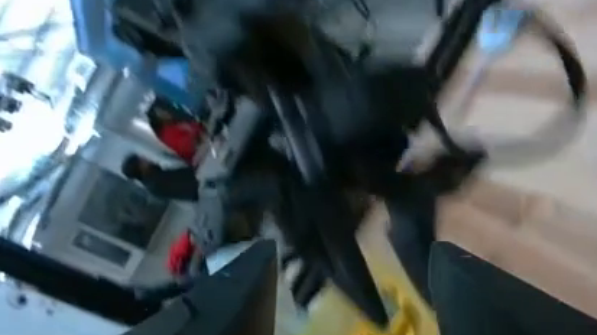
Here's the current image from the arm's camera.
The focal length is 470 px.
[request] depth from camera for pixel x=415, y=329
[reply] 45.0 centimeters.
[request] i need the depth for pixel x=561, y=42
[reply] 50.3 centimeters.
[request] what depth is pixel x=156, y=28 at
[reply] 45.2 centimeters.
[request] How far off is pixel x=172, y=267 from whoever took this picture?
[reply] 141.0 centimeters.
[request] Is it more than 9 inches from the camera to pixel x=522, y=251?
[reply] Yes.
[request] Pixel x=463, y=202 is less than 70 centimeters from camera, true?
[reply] Yes.
